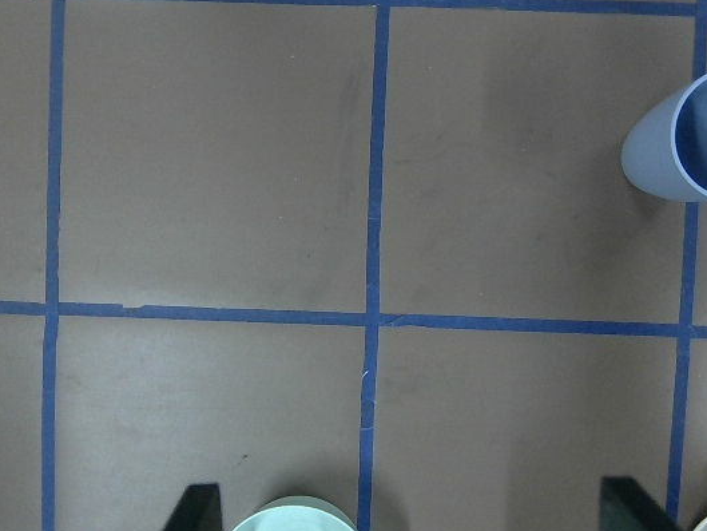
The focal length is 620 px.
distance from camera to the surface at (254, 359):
19 inches
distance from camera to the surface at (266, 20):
18 inches
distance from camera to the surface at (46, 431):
19 inches
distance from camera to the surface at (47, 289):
19 inches
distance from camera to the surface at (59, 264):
19 inches
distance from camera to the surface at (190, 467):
19 inches
